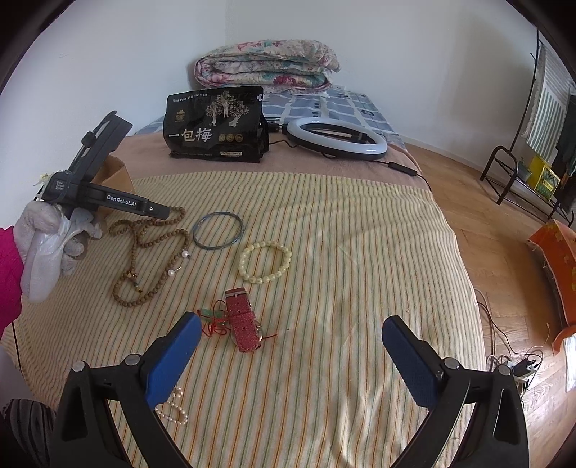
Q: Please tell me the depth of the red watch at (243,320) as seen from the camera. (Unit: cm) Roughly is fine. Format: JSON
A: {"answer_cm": 16}
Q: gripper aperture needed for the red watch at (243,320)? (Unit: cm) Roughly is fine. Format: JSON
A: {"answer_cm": 2}
